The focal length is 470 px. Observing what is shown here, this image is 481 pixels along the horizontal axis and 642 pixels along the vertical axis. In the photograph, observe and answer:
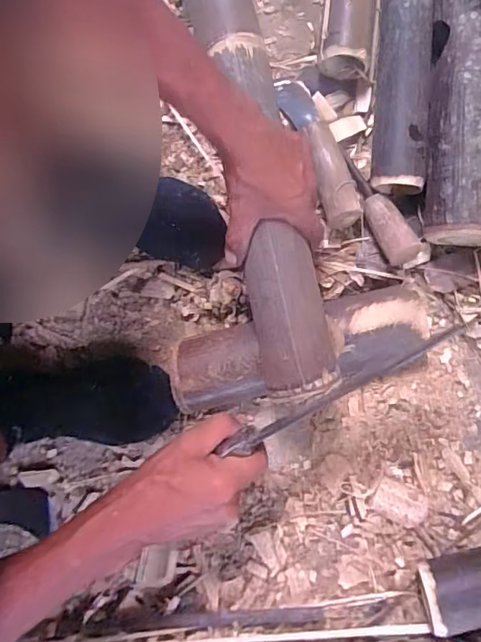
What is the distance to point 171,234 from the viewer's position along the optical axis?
0.564 m

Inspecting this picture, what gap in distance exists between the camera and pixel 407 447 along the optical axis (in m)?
0.540

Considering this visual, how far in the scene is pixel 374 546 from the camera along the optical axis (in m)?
0.551

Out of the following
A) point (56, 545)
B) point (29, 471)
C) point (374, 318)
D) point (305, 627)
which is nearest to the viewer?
point (56, 545)

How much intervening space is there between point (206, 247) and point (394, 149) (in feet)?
0.805

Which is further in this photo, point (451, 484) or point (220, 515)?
point (451, 484)

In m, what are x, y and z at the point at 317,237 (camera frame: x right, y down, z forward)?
(0.084, -0.092, 0.477)

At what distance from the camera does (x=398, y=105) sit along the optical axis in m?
0.479

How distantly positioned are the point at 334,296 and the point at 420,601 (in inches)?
13.17

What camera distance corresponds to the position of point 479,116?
43.8 centimetres

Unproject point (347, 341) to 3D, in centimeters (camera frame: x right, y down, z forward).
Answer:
(11.9, 1.5, 50.0)

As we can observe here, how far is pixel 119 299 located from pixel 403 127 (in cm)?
39.4

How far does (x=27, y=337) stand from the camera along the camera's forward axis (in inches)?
24.40

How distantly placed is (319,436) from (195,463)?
180mm

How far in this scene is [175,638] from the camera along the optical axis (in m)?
0.580

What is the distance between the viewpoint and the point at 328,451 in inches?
21.97

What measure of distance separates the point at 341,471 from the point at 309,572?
111 mm

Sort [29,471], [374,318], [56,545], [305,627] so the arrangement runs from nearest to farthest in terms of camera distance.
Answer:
[56,545], [374,318], [305,627], [29,471]

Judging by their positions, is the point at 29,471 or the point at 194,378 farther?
the point at 29,471

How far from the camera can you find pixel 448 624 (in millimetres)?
482

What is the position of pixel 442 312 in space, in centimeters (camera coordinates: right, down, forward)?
(23.9, -1.6, 52.3)

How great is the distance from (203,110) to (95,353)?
0.342m

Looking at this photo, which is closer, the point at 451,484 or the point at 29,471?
the point at 451,484
